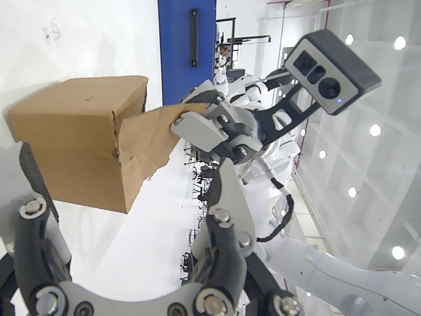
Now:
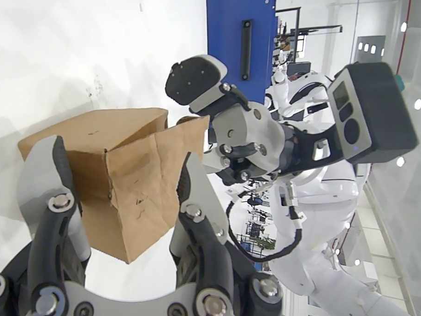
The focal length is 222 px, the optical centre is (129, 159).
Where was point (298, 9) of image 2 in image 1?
[233, 19]
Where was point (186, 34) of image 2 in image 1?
[140, 12]
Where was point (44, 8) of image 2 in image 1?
out of view
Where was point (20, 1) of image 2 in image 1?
out of view
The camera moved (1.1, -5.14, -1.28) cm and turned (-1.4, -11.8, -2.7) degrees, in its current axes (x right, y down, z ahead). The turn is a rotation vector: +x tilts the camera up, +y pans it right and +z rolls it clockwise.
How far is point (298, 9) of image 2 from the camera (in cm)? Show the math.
Match in image 1: (233, 19)
Lens distortion: too large to triangulate
Depth: about 296.7 cm
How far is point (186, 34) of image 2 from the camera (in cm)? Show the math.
Match in image 1: (140, 12)
Lens distortion: small
With the camera's turn undone = (140, 12) rotated by (1.4, 11.8, 2.7) degrees = (195, 0)
Parallax in y = 0 - 34 = -34 px
Pixels from centre = 0 - 159 = -159 px
Depth = (focal length * move down - pixels from centre * move ahead) / parallax = (222 * (-5.14) - (-159) * (-1.28)) / (-34) = (-1141.08 - 203.52) / (-34) = -1344.6 / (-34) = 39.5 cm
